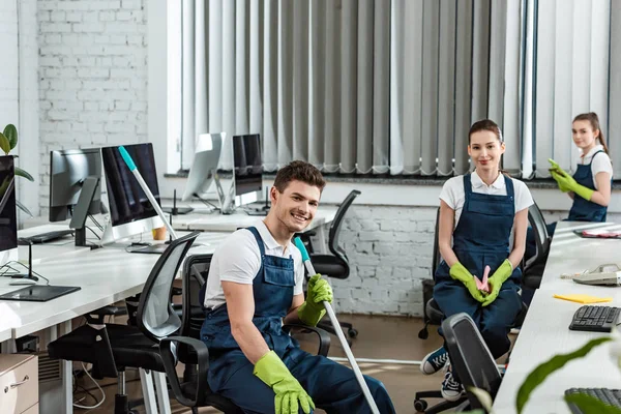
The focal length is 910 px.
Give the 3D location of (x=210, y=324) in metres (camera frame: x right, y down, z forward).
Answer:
(-0.31, 0.36, 2.77)

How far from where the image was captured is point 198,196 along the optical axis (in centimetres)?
563

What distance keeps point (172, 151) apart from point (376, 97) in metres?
1.48

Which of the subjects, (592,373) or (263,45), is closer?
(592,373)

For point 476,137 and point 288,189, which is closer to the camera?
point 288,189

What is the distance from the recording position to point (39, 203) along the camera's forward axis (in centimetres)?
650

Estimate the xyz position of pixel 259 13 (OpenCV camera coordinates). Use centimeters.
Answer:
(-34, -130, 610)

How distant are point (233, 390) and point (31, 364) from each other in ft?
2.03

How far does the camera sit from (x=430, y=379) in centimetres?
444

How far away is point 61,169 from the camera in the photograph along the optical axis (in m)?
4.30

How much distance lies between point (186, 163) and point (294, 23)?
1236 mm

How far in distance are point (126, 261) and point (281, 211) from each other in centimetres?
138

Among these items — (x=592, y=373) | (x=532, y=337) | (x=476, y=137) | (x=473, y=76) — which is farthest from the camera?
(x=473, y=76)

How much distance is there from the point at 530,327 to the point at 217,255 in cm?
94

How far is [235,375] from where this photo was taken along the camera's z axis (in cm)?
263

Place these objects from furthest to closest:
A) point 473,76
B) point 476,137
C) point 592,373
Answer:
point 473,76
point 476,137
point 592,373

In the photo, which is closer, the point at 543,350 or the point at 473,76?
the point at 543,350

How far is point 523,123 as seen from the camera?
5.80 meters

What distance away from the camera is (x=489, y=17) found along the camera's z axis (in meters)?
5.76

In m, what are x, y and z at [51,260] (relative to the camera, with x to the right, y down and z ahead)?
(-1.13, 0.23, 3.95)

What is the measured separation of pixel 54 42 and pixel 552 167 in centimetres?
350

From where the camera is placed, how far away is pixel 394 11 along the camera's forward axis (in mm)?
5910

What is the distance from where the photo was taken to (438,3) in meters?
5.82
